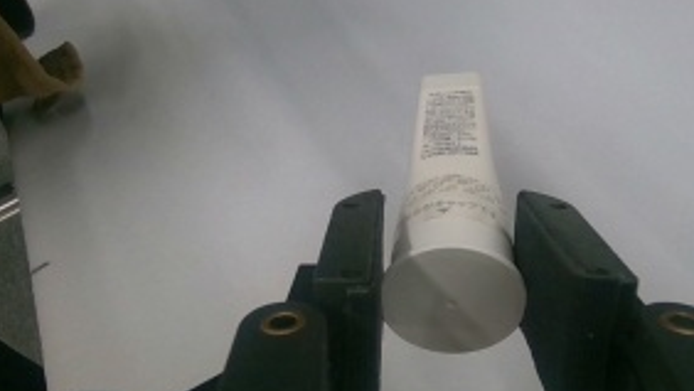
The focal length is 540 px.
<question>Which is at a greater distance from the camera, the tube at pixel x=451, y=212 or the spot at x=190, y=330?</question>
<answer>The spot at x=190, y=330</answer>
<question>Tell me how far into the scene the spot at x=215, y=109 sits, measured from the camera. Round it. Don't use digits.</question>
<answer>Ten inches</answer>
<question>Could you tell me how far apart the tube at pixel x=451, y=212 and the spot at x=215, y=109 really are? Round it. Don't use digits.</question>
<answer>Eight inches</answer>
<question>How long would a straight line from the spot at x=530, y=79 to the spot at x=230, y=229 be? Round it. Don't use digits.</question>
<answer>Six inches</answer>
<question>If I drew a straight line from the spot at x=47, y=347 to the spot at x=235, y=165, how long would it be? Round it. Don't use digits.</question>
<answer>Four inches</answer>
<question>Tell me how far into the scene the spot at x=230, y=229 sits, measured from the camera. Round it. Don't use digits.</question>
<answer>Nine inches</answer>
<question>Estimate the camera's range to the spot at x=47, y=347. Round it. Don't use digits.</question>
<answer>Eight inches</answer>
